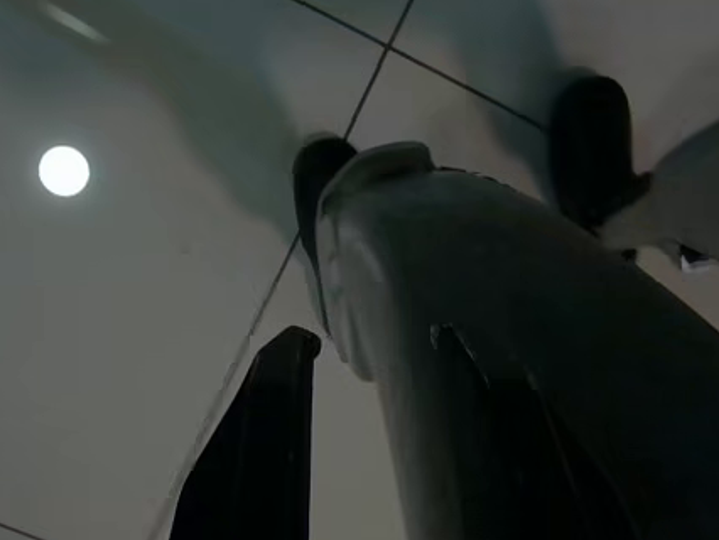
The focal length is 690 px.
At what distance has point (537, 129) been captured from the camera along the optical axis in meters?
0.600

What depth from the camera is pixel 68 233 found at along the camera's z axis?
570 mm

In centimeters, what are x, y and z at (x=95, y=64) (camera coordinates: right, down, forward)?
(-21.5, -16.7, 53.8)

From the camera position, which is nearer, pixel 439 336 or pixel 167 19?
pixel 439 336

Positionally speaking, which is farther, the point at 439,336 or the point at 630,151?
the point at 630,151

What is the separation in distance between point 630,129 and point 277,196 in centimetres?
30.4

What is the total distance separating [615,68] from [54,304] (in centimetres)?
52.4

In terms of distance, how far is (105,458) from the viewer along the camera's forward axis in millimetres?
621

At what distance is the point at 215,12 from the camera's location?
0.538m

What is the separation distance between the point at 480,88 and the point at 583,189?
0.394 ft

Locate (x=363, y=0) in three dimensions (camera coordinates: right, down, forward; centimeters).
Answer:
(0.4, -21.8, 54.7)

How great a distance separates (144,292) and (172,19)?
0.232 meters

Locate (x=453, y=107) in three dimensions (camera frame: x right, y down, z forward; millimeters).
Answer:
(79, -138, 581)

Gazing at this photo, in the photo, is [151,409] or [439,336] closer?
[439,336]

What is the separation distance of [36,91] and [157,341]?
235 mm

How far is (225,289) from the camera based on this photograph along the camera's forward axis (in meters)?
0.595

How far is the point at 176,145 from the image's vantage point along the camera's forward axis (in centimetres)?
56.1

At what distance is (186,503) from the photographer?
0.250ft

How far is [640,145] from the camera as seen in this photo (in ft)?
2.002

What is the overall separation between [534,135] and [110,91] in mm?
361

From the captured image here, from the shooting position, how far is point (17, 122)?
542 millimetres
